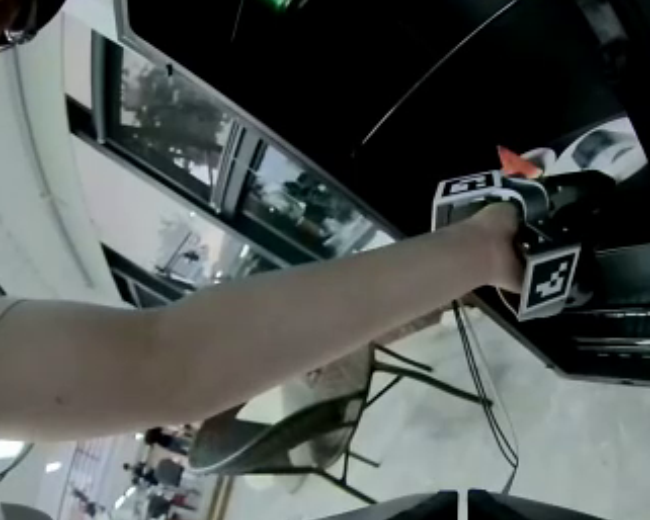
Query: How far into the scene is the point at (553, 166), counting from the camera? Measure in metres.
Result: 0.346 m
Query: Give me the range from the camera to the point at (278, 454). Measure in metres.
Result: 0.580 m
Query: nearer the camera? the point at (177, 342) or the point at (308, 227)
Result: the point at (177, 342)
